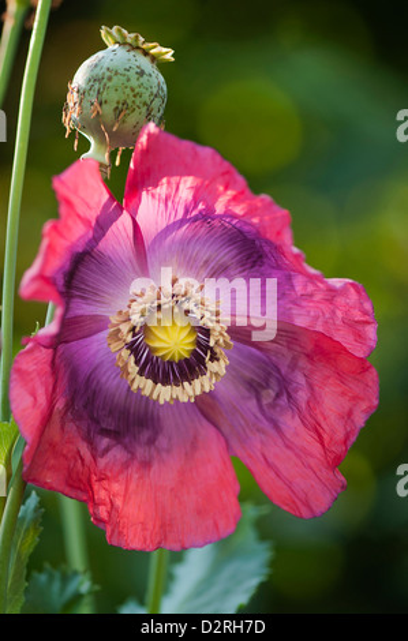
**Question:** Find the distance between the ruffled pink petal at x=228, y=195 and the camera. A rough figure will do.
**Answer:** 31 centimeters

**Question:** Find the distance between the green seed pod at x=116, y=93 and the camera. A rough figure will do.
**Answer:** 32 centimeters

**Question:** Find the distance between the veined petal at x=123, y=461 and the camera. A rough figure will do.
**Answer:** 34 centimeters

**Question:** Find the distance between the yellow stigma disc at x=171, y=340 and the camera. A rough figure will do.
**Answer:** 36 centimeters

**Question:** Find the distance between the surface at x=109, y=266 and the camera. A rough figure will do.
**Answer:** 35 centimeters

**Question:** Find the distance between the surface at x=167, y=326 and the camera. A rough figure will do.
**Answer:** 36 centimeters

